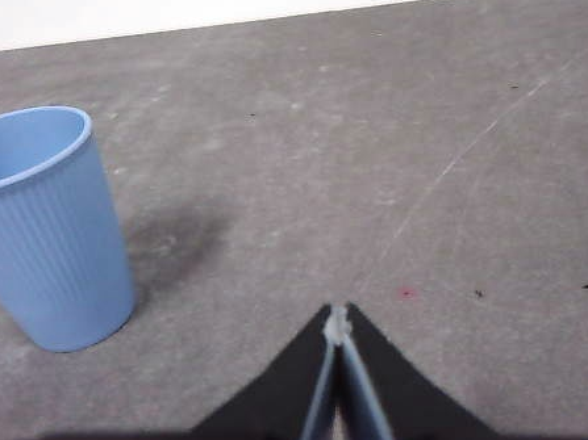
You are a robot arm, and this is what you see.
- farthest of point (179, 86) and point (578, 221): point (179, 86)
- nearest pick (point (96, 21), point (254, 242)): point (254, 242)
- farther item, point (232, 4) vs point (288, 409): point (232, 4)
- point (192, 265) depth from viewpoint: 0.35 metres
